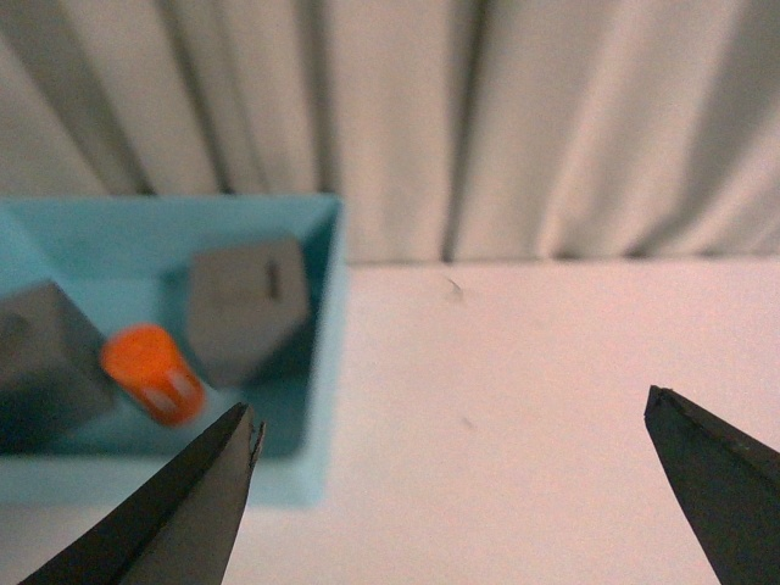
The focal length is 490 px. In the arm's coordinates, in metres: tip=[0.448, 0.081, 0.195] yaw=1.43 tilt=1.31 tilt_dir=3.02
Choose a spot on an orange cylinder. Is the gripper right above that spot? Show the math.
Orange cylinder: pixel (141, 358)
Going straight down, the gripper lands: below the image
Gap right in the image: about -0.189 m
Gap up in the image: about 0.152 m
Image right, in the arm's axes = (cos(yaw), sin(yaw)) = (cos(1.43), sin(1.43)) = (0.140, 0.990)
Image up, in the arm's axes = (-sin(yaw), cos(yaw)) = (-0.990, 0.140)
Move = gap right * image right + gap up * image up = -0.189 * (0.140, 0.990) + 0.152 * (-0.990, 0.140) = (-0.177, -0.166) m
Target = tip + move = (0.448, 0.081) + (-0.177, -0.166) = (0.271, -0.085) m
Distance to move = sqrt((-0.177)^2 + (-0.166)^2) = 0.243 m
Lined up (within 0.02 m)? 0.243 >= 0.02, so no
